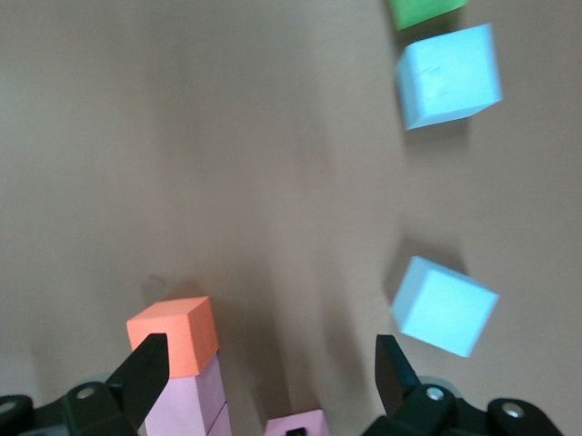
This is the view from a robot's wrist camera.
**Question:** Looking at a see-through print of this image from the printed side, is the purple block at pixel (314, 421) to the left or right of the light blue cube at pixel (441, 308)?
**Answer:** Left.

**Question:** Project the centers of the light blue cube at pixel (441, 308) and the orange block at pixel (185, 318) onto the image's horizontal axis. Which end of the resulting interval, left or right, comes from the orange block at pixel (185, 318)?
**Answer:** Left.

**Question:** A crop window is centered on the green cube at pixel (413, 14). To re-center it on the orange block at pixel (185, 318), which way should it slide, right or left?
**Answer:** Left.

**Question:** To push the green cube at pixel (413, 14) off the farther of the photo's left and right edges, which side of it do I poke, left or right?
**Answer:** Right.

